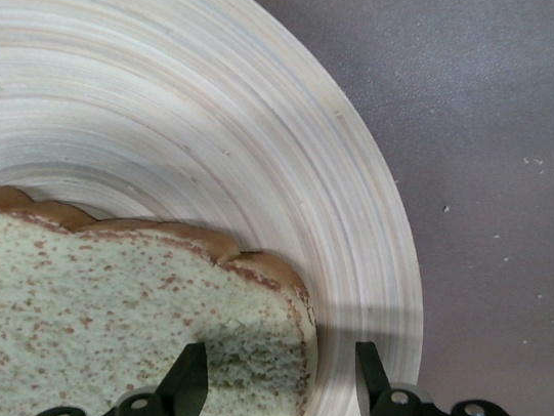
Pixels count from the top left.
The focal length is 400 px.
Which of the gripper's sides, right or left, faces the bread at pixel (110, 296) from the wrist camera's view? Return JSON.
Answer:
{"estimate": "left"}
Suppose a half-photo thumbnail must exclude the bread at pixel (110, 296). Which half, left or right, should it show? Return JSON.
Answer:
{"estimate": "right"}
